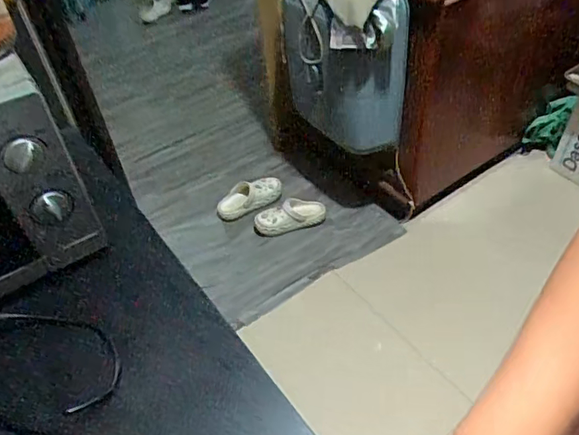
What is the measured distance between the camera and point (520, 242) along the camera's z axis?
1957mm

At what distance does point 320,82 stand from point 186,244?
0.753 m

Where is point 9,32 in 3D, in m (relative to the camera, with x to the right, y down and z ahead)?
(-0.312, -0.205, 0.575)

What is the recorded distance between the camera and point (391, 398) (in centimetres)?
198.4

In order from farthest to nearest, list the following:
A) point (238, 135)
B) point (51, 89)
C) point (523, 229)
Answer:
1. point (238, 135)
2. point (523, 229)
3. point (51, 89)

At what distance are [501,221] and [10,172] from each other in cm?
172.5

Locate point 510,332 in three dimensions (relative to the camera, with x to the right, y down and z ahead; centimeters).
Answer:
(86.4, 45.0, 202.0)

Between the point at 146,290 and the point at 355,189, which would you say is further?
the point at 355,189

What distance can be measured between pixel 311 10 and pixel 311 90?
0.284 meters

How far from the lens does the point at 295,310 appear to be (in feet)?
5.851

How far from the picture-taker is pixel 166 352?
0.585 meters

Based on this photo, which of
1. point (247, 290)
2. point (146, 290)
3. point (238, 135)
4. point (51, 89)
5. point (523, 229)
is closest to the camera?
point (146, 290)

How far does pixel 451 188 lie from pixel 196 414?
4.948 feet

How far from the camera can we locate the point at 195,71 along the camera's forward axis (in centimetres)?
259.9

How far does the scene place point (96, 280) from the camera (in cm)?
65.4

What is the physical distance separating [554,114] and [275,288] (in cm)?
124.8

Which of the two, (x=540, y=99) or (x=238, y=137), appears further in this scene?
(x=238, y=137)

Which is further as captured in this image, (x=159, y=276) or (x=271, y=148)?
(x=271, y=148)

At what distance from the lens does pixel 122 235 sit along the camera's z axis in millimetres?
675

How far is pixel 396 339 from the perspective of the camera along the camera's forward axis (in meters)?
1.937

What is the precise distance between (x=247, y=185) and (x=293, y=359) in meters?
0.664

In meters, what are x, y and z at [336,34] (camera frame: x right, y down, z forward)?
(0.123, -0.479, 1.355)

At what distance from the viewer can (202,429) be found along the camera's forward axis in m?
0.519
